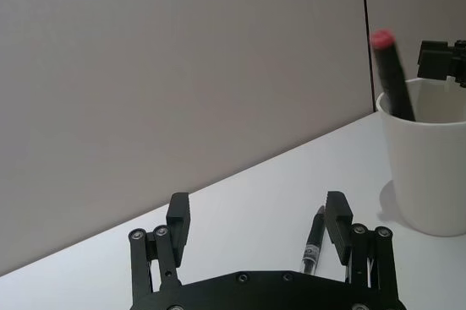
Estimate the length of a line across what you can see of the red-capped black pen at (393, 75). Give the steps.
Real size ≈ 1.7 cm
Edge pixels: (380, 79), (404, 73)
Apparent size = √((404 − 380)² + (79 − 73)²) = 25 px
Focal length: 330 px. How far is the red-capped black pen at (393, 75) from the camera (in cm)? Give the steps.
Distance = focal length × real size ÷ apparent size = 330 × 1.7 ÷ 25 = 22.4 cm
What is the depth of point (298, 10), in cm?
41.1
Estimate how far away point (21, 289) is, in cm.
33.8
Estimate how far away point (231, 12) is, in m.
0.38
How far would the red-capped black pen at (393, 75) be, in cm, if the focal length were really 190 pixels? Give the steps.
Distance = focal length × real size ÷ apparent size = 190 × 1.7 ÷ 25 = 12.9 cm
